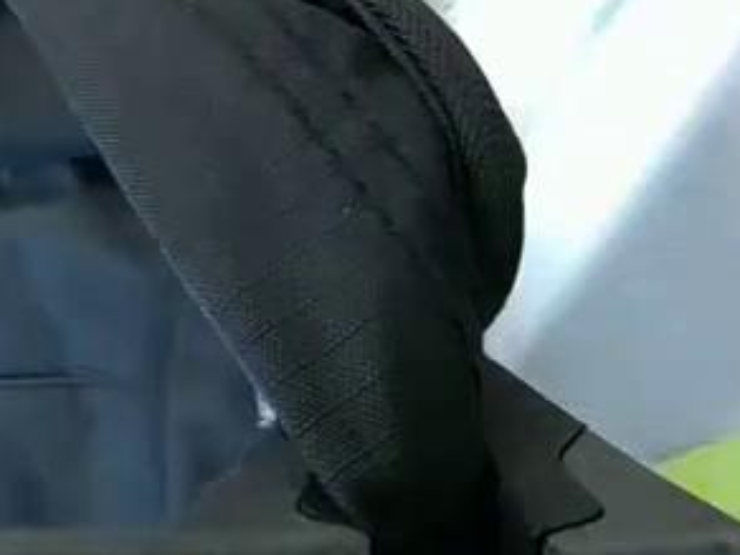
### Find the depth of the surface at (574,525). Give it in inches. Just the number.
2.4

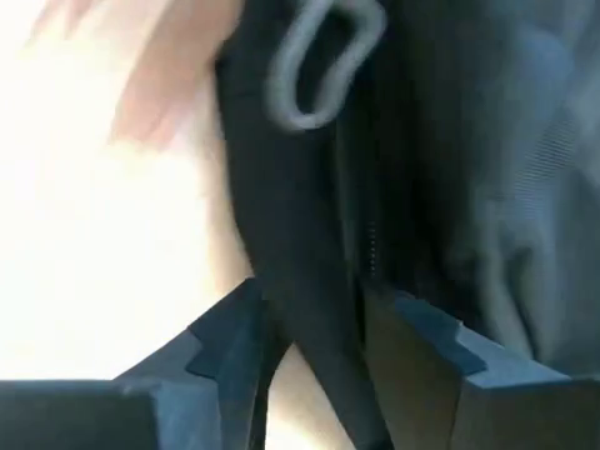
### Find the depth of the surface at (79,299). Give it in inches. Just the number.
5.8

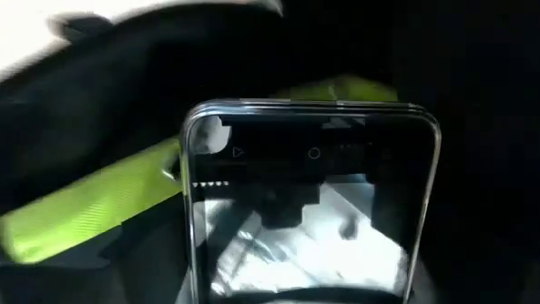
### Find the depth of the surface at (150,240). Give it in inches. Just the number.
2.8

